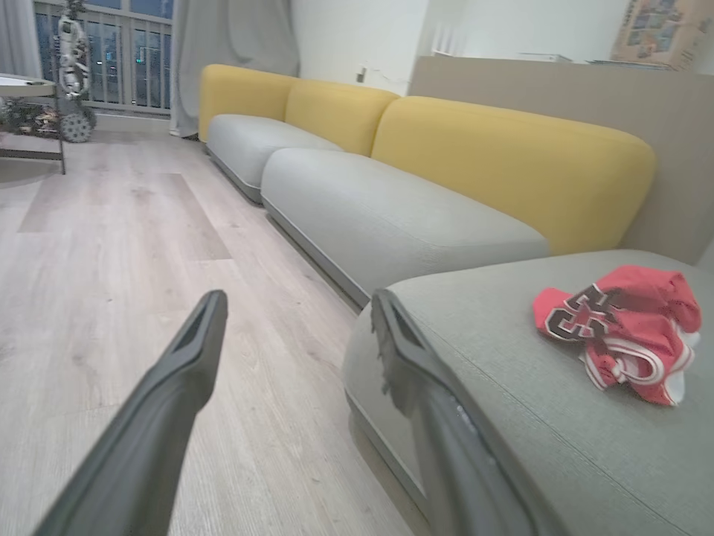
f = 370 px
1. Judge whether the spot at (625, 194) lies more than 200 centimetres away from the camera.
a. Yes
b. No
b
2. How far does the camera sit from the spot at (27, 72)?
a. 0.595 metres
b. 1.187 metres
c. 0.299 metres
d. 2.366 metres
d
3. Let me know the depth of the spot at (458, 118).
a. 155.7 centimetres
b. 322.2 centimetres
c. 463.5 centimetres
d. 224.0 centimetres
a
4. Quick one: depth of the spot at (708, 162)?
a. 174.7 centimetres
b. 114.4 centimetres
b
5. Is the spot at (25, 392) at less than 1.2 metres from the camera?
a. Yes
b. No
a
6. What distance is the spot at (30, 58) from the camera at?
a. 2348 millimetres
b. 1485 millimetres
a
